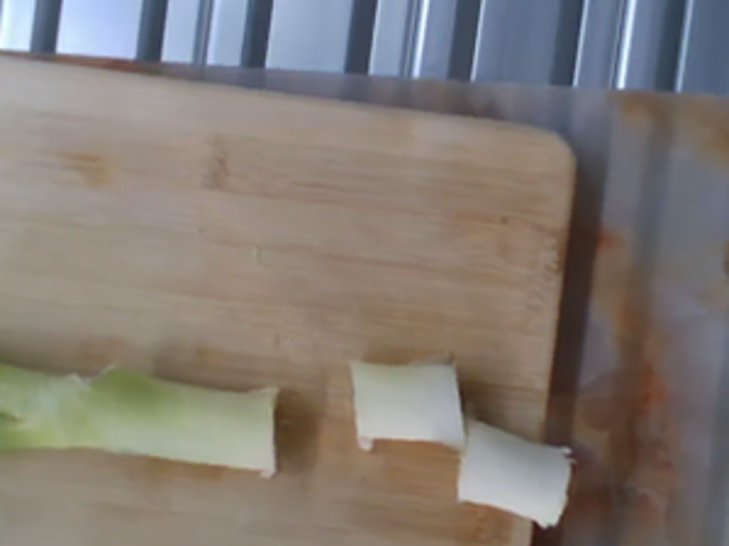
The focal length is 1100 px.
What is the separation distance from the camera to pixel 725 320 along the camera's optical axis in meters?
0.421

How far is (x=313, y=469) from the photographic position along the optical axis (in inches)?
16.05

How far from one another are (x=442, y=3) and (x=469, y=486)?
0.184m

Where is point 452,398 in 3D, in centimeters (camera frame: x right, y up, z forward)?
(3.1, -4.4, 38.5)

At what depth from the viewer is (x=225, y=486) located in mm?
409

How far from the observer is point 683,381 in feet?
1.382

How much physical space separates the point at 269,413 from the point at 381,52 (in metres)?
0.146

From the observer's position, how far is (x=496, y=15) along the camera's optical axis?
42.6cm

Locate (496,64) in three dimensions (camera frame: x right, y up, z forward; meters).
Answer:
(0.051, 0.081, 0.426)

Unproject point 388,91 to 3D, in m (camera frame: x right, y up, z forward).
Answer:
(0.009, 0.070, 0.425)

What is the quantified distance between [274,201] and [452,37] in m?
0.095

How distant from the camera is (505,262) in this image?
1.329ft

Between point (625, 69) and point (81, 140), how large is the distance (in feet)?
0.681

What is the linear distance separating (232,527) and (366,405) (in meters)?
0.070

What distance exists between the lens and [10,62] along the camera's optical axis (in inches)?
16.17

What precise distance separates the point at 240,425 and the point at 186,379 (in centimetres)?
3.2

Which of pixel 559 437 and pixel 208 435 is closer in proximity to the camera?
pixel 208 435

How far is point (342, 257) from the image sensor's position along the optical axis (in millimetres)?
407

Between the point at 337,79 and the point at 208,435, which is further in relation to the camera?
the point at 337,79

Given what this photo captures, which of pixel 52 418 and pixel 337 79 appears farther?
pixel 337 79

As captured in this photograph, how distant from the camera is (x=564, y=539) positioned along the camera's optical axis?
0.422 m
